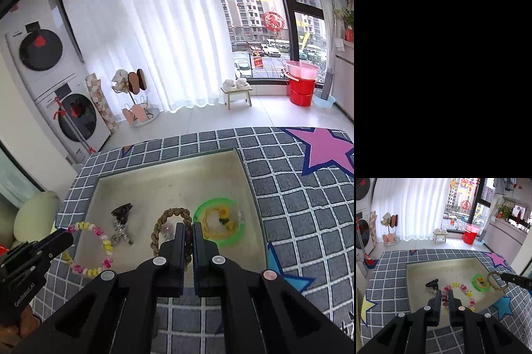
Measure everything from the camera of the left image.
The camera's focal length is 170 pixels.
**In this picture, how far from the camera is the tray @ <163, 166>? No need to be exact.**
Around 31 cm

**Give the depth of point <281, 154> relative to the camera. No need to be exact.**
Around 28 cm

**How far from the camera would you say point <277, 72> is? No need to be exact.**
Around 136 cm

